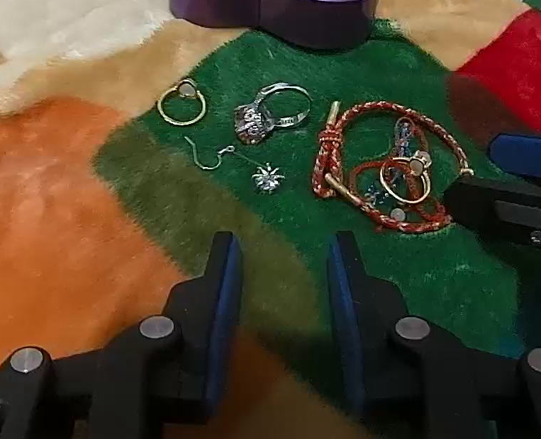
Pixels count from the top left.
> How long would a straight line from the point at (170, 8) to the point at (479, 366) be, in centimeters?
Around 19.0 centimeters
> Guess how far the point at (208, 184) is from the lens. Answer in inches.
Around 5.7 inches
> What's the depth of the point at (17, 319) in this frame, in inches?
Around 3.6 inches
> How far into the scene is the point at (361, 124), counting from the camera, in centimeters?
Around 16.3 centimeters
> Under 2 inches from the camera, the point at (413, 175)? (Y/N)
N
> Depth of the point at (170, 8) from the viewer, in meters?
Around 0.184 meters
